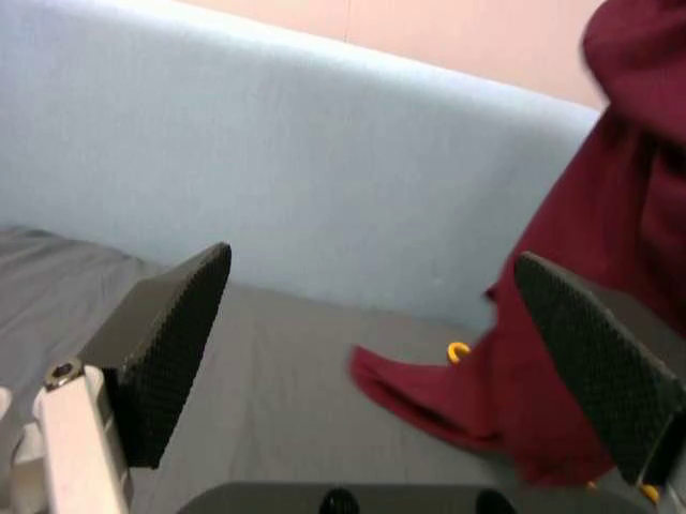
Estimate depth: point <347, 377>. I need it in metres. Reply in plain English.
Looks like 0.510m.
Please determine how far apart point <347, 377> and point <400, 348> are. I need it in metres. Reply in plain English.
0.123m
What is the distance between the camera and point <546, 169> in metres? Reply in plain English.
It's 0.667m away.
Depth of point <400, 348> from the viewer in metres? Reply in plain English.
Roughly 0.591m from the viewpoint.
distance from camera to point <261, 71> in metres? Reply in plain English.
That's 0.627m.
What depth does the camera see point <127, 57> at in metres? Reply in plain English.
0.598m from the camera.
Depth of point <63, 197> from the viewer in metres? Reply in plain English.
The camera is 0.672m from point <63, 197>.
